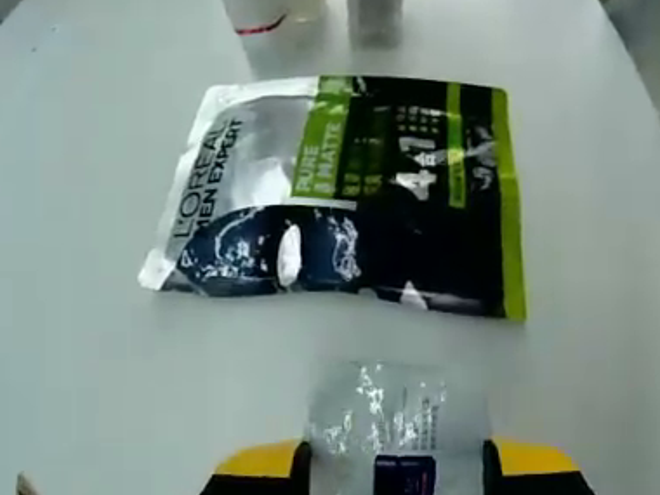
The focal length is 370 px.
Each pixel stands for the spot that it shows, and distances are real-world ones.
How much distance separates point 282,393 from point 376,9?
183 mm

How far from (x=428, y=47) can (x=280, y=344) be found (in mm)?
177

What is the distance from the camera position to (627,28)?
18.7 centimetres

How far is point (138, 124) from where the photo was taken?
0.19 m

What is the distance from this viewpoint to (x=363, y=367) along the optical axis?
0.420 ft

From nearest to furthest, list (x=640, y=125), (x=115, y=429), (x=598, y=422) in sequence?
(x=598, y=422), (x=115, y=429), (x=640, y=125)

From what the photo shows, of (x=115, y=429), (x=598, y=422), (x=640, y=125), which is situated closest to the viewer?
(x=598, y=422)

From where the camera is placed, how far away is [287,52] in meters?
0.18

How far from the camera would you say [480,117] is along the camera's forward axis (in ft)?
0.53

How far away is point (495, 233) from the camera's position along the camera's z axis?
13.8 centimetres

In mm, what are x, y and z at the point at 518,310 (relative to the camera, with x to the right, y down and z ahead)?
(72, 23, 126)

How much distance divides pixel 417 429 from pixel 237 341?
0.249 feet

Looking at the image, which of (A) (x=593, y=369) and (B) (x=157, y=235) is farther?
(B) (x=157, y=235)

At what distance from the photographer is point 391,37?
7.11 inches

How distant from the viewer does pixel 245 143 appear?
16.6 centimetres

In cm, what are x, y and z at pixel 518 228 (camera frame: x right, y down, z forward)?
(7.8, -0.9, 13.9)

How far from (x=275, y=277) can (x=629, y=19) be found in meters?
0.34

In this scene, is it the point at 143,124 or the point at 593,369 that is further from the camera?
the point at 143,124

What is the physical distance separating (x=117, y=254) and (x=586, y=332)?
21.6cm

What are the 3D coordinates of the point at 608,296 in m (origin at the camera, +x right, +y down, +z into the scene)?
(0.119, 0.018, 0.124)

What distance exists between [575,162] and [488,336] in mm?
101

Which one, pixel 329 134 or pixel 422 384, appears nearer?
pixel 422 384

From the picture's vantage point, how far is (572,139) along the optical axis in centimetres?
15.4
